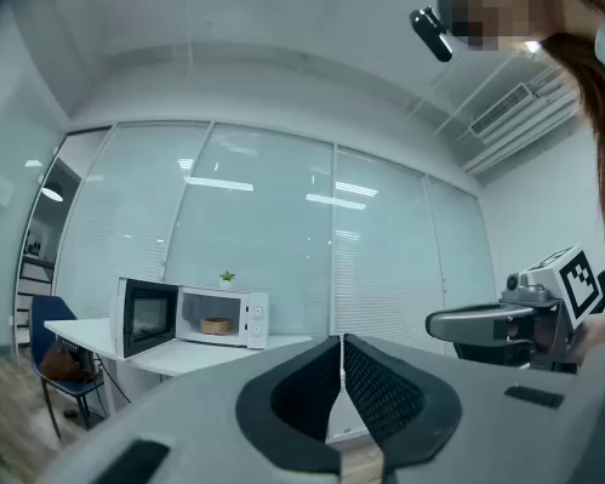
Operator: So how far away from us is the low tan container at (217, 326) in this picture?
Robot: roughly 0.78 m
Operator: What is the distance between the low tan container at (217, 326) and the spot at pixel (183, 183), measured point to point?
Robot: roughly 1.01 m
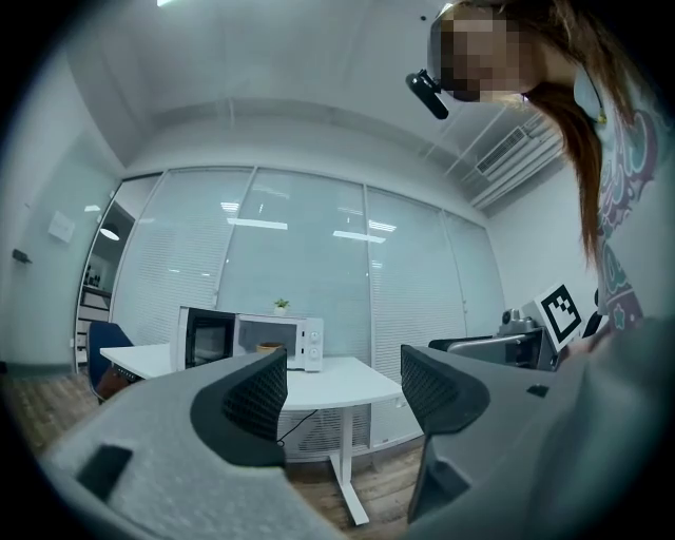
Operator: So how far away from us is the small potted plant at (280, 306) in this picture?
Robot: roughly 0.75 m
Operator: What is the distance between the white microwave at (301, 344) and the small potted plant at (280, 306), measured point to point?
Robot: roughly 0.21 m
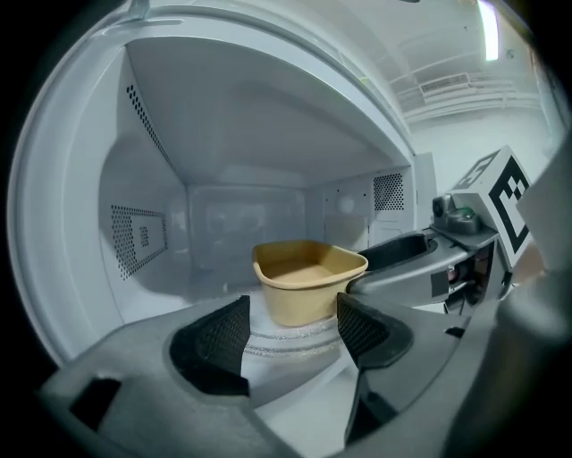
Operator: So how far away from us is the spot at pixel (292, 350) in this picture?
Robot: roughly 0.08 m
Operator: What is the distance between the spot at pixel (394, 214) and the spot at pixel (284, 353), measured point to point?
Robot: roughly 0.22 m
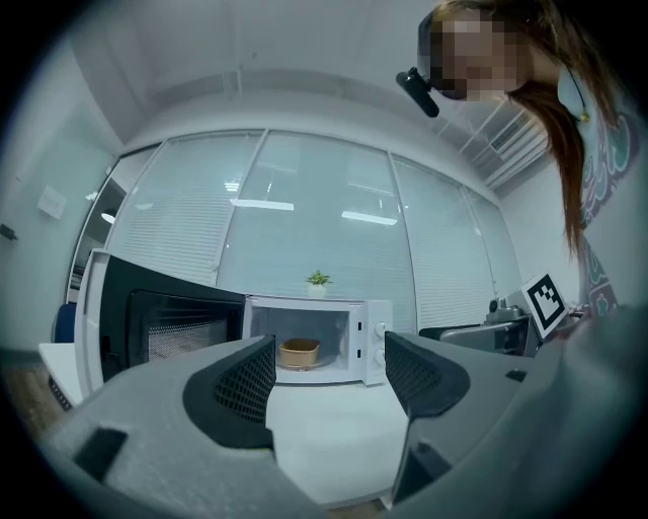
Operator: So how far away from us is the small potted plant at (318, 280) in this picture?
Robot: roughly 0.47 m
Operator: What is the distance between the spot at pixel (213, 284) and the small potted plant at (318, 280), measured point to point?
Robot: roughly 0.54 m
